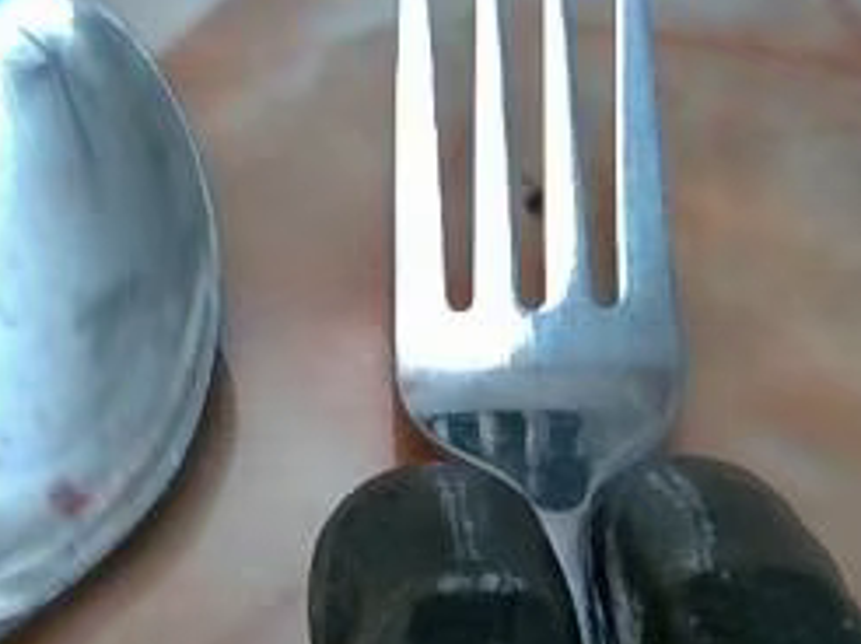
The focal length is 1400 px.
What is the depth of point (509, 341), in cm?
12.4
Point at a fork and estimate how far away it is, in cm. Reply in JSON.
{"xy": [551, 393], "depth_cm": 12.2}
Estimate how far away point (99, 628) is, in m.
0.106
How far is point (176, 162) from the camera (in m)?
0.120
